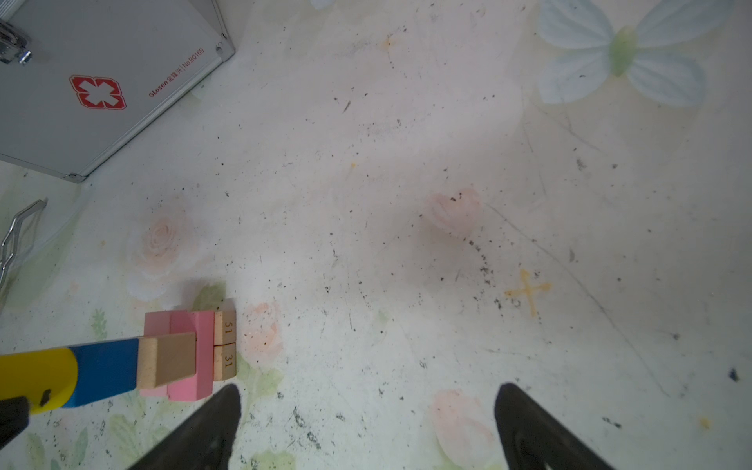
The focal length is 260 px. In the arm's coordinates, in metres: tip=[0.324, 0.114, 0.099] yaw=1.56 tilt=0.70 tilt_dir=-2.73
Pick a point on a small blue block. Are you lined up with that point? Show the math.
Small blue block: pixel (108, 361)
Spot straight below the gripper: (408, 350)
Offset right in the image ≈ -0.166 m
Offset up in the image ≈ -0.002 m
Image right, in the arm's axes = (cos(yaw), sin(yaw)) = (cos(1.56), sin(1.56)) = (0.011, 1.000)
Image up, in the arm's axes = (-sin(yaw), cos(yaw)) = (-1.000, 0.011)
Move = offset right · image right + offset up · image up = -0.166 · (0.011, 1.000) + (-0.002) · (-1.000, 0.011) = (0.000, -0.166) m
New position = tip + move = (0.324, 0.114) + (0.000, -0.166) = (0.324, -0.052) m
Length of the move = √(0.000² + (-0.166)²) = 0.166 m
Lined up (within 0.02 m)? 0.166 ≥ 0.02, so no
